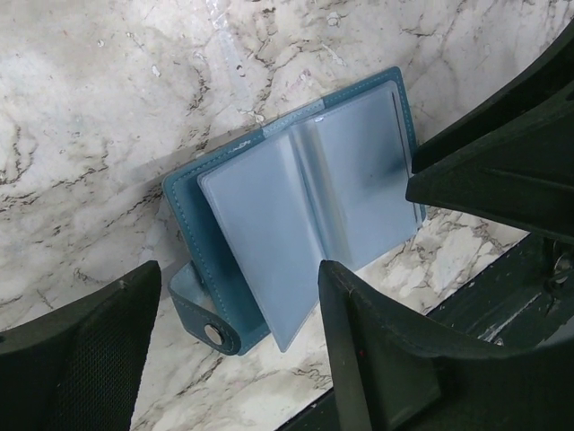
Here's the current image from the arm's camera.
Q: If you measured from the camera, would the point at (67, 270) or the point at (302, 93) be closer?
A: The point at (67, 270).
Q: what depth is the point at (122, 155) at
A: Roughly 0.165 m.
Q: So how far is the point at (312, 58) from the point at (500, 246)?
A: Roughly 0.231 m.
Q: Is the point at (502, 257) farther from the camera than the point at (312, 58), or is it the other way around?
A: The point at (502, 257).
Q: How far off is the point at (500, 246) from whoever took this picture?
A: Roughly 0.331 m.
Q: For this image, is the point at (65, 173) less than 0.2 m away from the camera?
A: Yep.
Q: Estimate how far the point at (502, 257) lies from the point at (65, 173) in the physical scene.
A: Roughly 0.332 m.
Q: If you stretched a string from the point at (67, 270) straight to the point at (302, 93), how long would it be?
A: Roughly 0.142 m.
